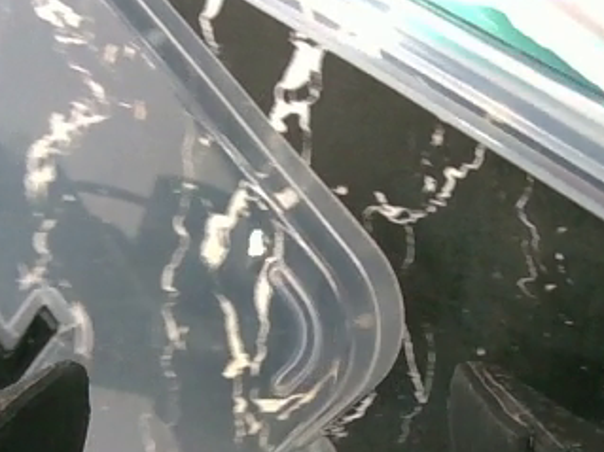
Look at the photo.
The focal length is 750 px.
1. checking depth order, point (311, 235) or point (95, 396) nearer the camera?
point (311, 235)
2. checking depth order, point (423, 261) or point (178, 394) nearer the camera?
point (423, 261)
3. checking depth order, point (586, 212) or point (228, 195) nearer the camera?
point (586, 212)
